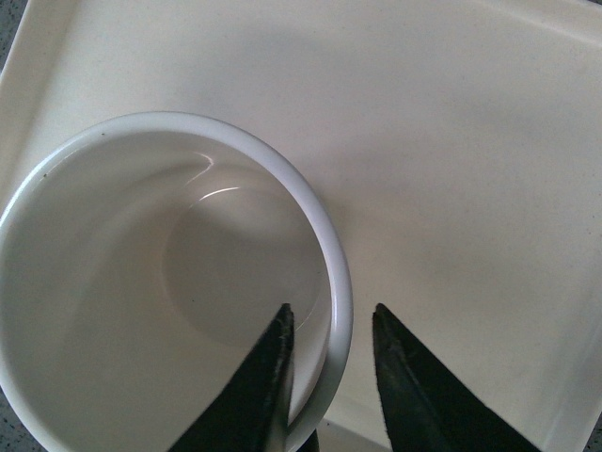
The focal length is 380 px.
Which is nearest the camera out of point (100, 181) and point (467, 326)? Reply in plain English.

The nearer one is point (100, 181).

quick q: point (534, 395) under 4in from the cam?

No

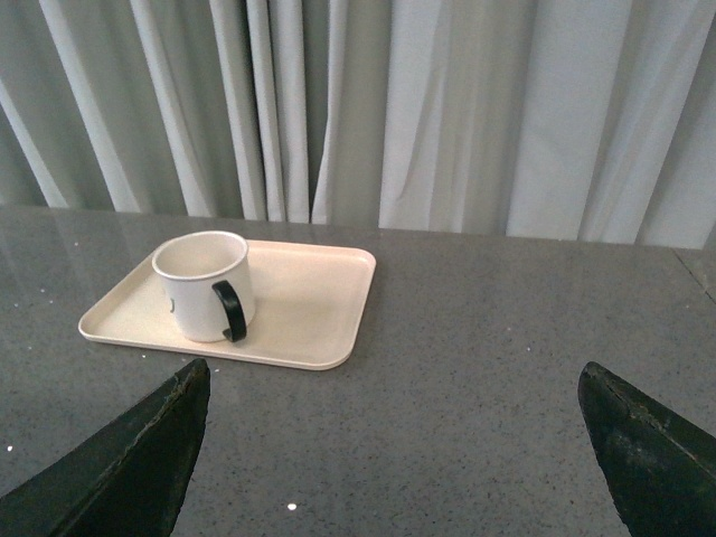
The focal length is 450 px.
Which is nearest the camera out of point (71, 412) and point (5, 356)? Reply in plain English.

The nearer one is point (71, 412).

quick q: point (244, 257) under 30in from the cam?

Yes

